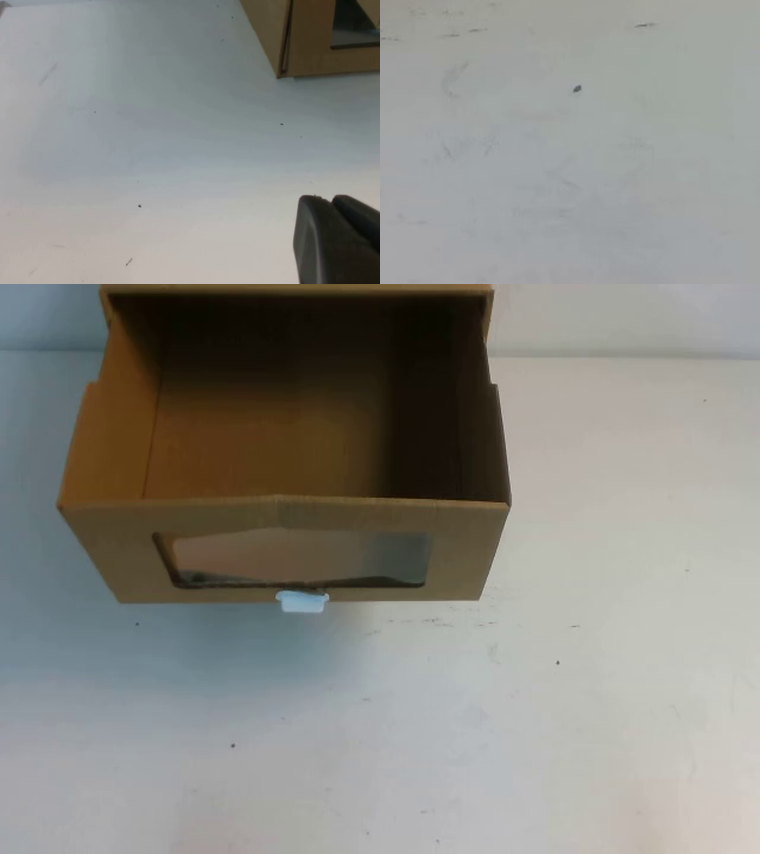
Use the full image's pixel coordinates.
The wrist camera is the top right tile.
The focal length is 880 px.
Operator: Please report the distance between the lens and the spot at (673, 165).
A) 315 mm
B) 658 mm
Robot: A
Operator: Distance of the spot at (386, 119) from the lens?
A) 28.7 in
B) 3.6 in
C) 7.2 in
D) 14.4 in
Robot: D
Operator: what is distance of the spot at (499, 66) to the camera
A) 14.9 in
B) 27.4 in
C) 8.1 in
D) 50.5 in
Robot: A
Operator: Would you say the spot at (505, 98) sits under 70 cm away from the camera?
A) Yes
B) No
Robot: A
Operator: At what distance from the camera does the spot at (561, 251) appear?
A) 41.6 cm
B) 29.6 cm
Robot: B
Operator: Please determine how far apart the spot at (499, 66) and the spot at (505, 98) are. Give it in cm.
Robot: 2.3 cm
